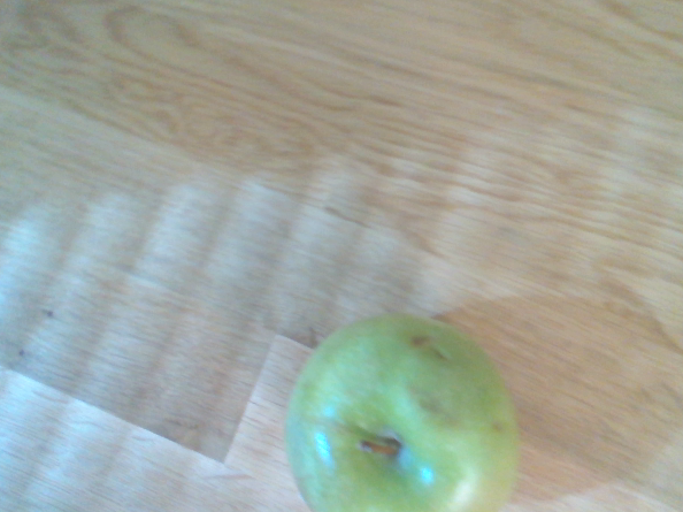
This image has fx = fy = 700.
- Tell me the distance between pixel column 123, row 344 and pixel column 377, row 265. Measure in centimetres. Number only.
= 9.8
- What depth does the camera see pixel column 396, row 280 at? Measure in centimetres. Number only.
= 25.8
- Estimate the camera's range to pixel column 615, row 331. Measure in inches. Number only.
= 9.9
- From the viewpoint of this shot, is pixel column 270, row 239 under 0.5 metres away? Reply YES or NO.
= YES
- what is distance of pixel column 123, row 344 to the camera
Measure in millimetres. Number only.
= 258
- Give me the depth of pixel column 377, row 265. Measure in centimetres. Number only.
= 25.8
